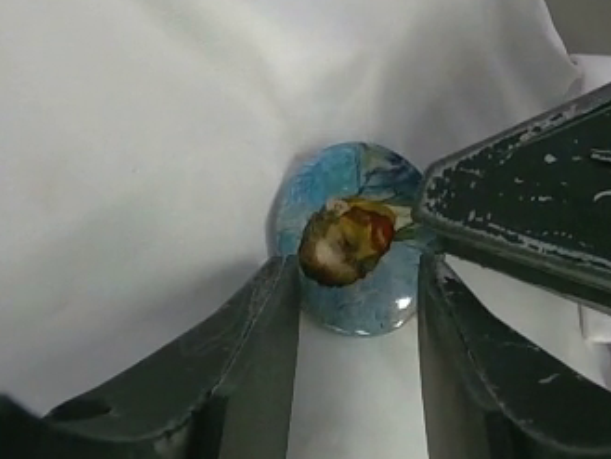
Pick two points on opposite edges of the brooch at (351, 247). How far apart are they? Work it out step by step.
True size ~ 4.2 cm
Edge pixels: (351, 144), (351, 333)
Apparent size = 333 - 144 = 189 px
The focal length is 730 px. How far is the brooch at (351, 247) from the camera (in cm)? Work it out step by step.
Distance from the camera = focal length * true size / apparent size = 730 * 4.2 / 189 = 16.2 cm
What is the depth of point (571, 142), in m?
0.14
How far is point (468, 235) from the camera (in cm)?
14.2
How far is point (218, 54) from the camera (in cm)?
14.8
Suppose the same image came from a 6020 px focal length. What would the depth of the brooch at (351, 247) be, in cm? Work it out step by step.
Distance from the camera = focal length * true size / apparent size = 6020 * 4.2 / 189 = 133.8 cm
